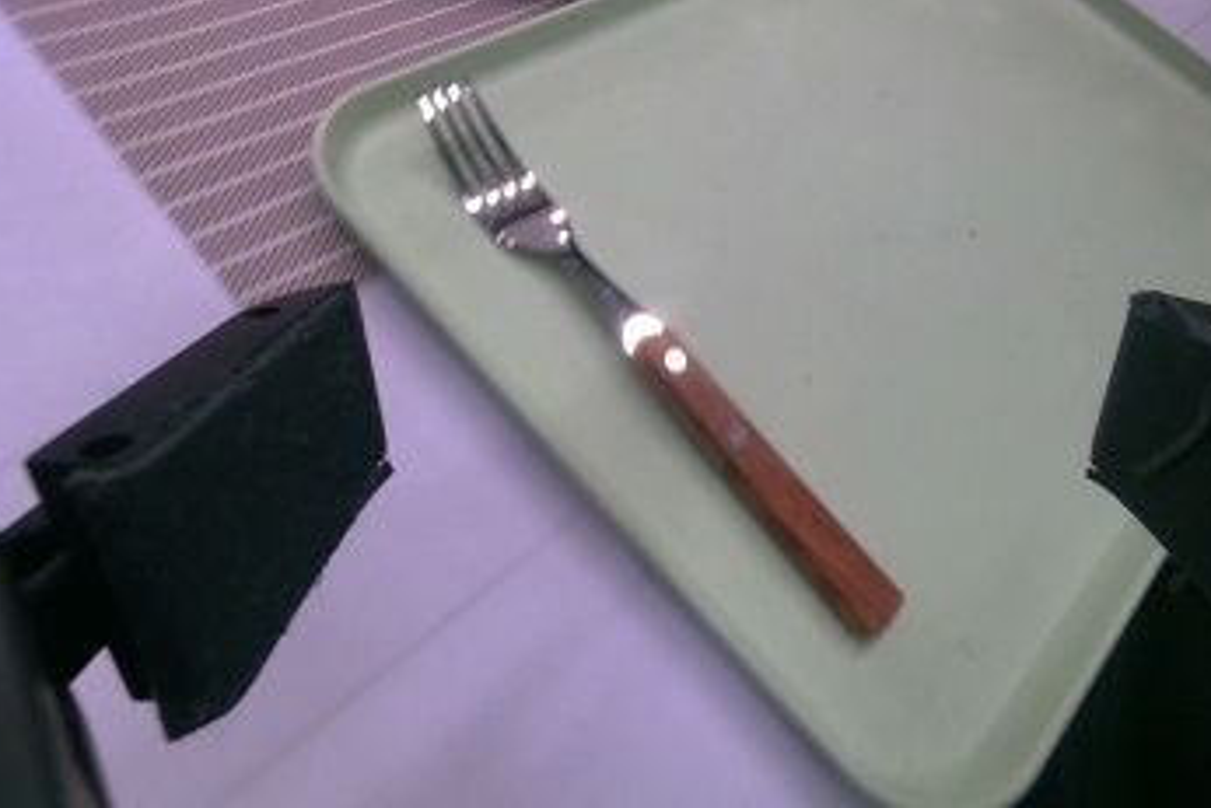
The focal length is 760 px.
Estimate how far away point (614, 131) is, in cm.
26.2
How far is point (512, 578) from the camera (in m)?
0.185
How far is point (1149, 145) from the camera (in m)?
0.339
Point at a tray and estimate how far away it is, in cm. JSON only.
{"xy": [883, 166], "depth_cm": 28.7}
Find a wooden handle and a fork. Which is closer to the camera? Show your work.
Wooden handle: at (859, 589), depth ≈ 19.7 cm
Fork: at (509, 204), depth ≈ 23.6 cm
Compare the depths: 19.7 < 23.6
Closer: wooden handle
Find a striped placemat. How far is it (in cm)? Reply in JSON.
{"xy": [204, 57], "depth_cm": 24.0}
